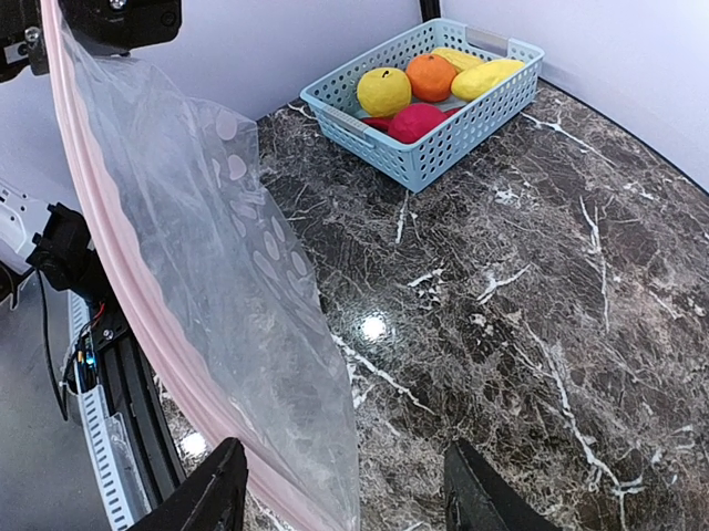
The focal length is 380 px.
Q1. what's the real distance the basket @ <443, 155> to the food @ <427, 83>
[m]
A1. 0.143 m

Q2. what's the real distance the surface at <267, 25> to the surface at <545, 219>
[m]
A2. 0.524 m

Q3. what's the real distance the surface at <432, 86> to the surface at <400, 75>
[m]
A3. 0.049 m

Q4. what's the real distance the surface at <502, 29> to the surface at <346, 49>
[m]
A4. 0.296 m

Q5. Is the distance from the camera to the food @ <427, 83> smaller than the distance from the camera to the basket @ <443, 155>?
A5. no

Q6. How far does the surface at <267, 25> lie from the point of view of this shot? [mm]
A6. 542 mm

